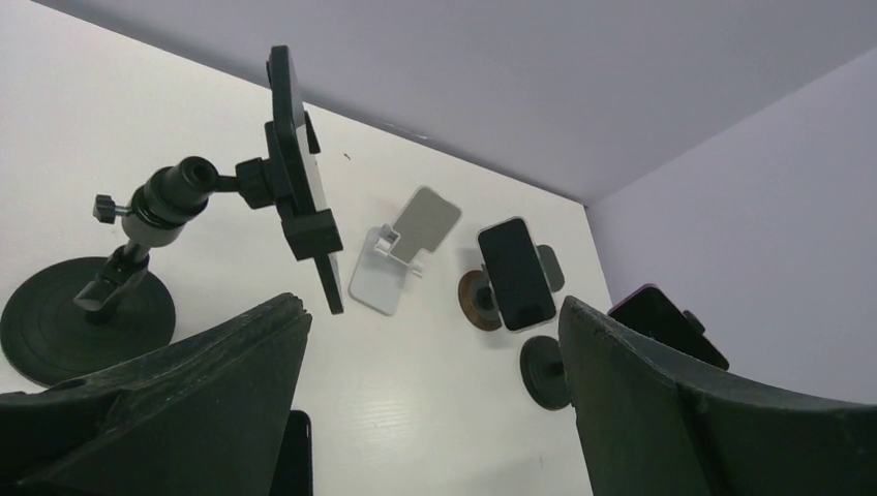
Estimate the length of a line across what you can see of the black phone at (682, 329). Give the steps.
Physical size ≈ 12.1 cm
Opposite edges: (627, 298), (718, 350)
Size in the image = √((718 - 627)² + (350 - 298)²) = 105 px
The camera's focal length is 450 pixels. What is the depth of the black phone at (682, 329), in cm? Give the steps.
Depth = focal length × physical size / size in the image = 450 × 12.1 / 105 = 51.9 cm
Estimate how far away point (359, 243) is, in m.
0.570
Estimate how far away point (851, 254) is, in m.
0.653
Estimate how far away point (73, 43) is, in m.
0.451
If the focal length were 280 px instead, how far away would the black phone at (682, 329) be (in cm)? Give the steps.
Depth = focal length × physical size / size in the image = 280 × 12.1 / 105 = 32.3 cm
